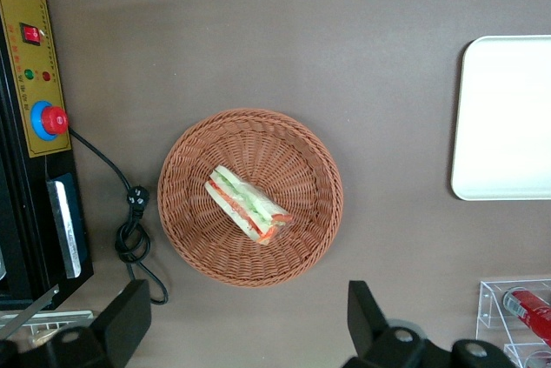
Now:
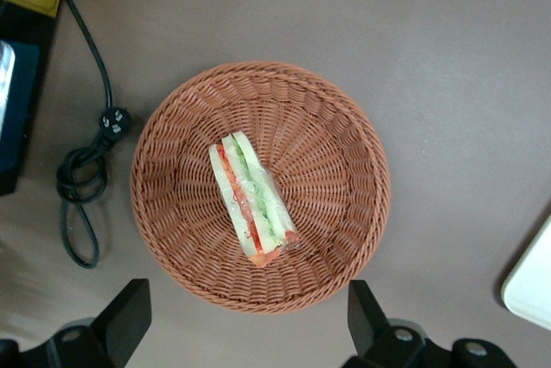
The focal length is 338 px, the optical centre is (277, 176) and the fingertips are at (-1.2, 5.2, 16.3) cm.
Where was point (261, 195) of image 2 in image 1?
[248, 200]
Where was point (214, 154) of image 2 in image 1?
[209, 188]
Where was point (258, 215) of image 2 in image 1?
[251, 213]
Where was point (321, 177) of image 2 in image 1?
[286, 169]
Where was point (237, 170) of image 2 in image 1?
[227, 191]
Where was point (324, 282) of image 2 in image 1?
[321, 238]
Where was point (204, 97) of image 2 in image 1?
[186, 155]
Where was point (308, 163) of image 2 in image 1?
[273, 164]
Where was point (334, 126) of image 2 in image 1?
[278, 133]
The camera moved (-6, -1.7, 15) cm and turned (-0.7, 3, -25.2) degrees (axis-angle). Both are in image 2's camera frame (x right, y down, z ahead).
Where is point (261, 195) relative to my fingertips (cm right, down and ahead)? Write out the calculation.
Same point in image 1: (248, 200)
Lens distortion: small
Without the rotation = (248, 200) rotated by (0.7, -3, 25.2) degrees = (224, 178)
Parallax in x = 224 − 261 = -37 px
Pixels from centre = 224 − 277 = -53 px
Depth = (focal length × move right − pixels from centre × move ahead) / parallax = (338 × (-6) − (-53) × 15) / (-37) = (-2028 − (-795)) / (-37) = -1233 / (-37) = 33.3 cm
Right of the camera = (x − centre x) × depth / focal length = (261 − 277) × 33.3 / 338 = -1.6 cm
Down from the camera = (y − centre y) × depth / focal length = (195 − 176) × 33.3 / 338 = 1.9 cm
From the fingertips = (right, down, depth) − fingertips = (-1.6, 1.9, 33.3) − (-1.2, 5.2, 16.3) = (-0.4, -3.3, 17.0) cm
Between the fingers? no
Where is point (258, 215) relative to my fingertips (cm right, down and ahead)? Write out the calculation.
Same point in image 1: (251, 213)
Lens distortion: small
Without the rotation = (251, 213) rotated by (0.7, -3, 25.2) degrees = (221, 191)
Parallax in x = 221 − 258 = -37 px
Pixels from centre = 221 − 277 = -56 px
Depth = (focal length × move right − pixels from centre × move ahead) / parallax = (338 × (-6) − (-56) × 15) / (-37) = (-2028 − (-840)) / (-37) = -1188 / (-37) = 32.1 cm
Right of the camera = (x − centre x) × depth / focal length = (258 − 277) × 32.1 / 338 = -1.8 cm
Down from the camera = (y − centre y) × depth / focal length = (215 − 176) × 32.1 / 338 = 3.7 cm
From the fingertips = (right, down, depth) − fingertips = (-1.8, 3.7, 32.1) − (-1.2, 5.2, 16.3) = (-0.6, -1.5, 15.8) cm
Between the fingers? no
